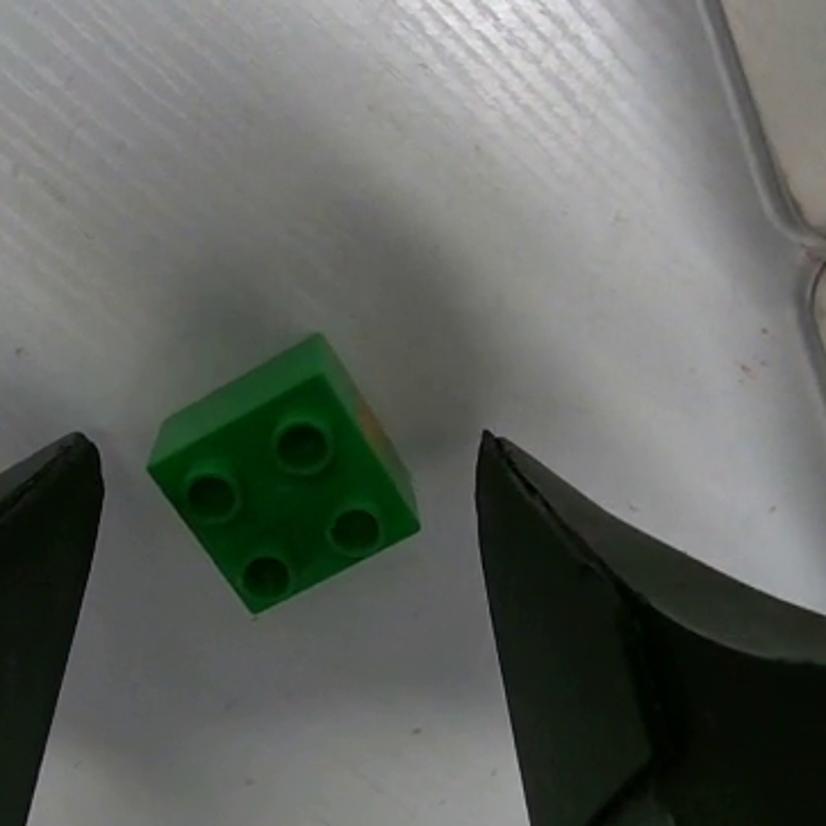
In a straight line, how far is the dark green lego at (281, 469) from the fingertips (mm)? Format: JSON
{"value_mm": 15}
